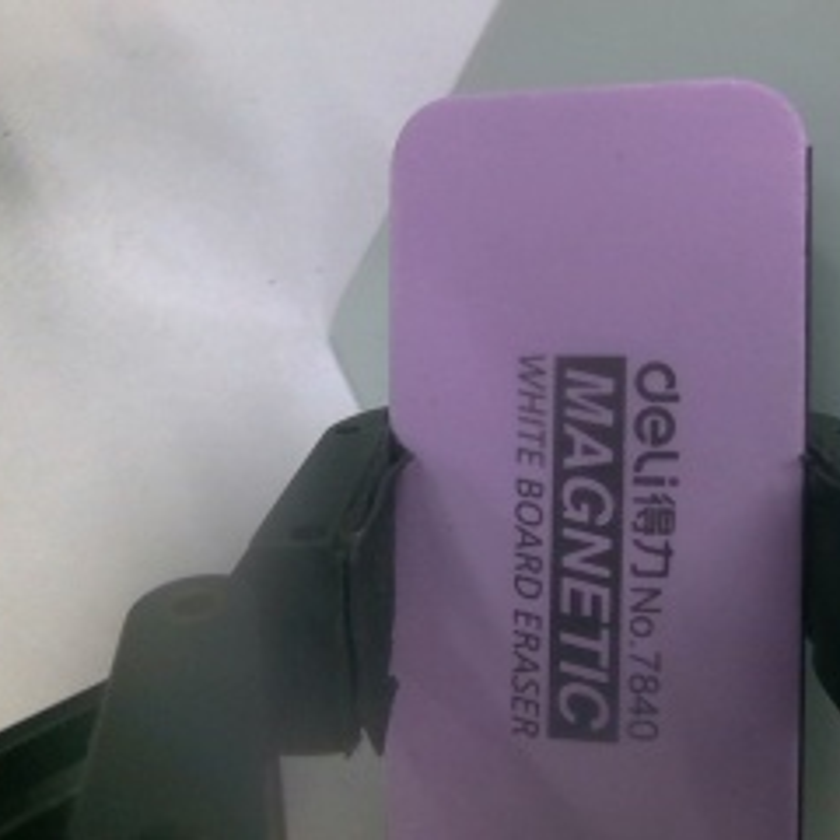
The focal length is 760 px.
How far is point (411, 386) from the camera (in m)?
0.083
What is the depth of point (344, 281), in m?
0.218
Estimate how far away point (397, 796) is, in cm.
8.2
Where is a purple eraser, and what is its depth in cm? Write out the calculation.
Location: (600, 204)
Edges: (414, 458), (799, 463)
Apparent size = √((799 − 414)² + (463 − 458)²) = 385 px
Actual size ≈ 4.0 cm
Distance from the camera = focal length × actual size ÷ apparent size = 760 × 4.0 ÷ 385 = 7.9 cm
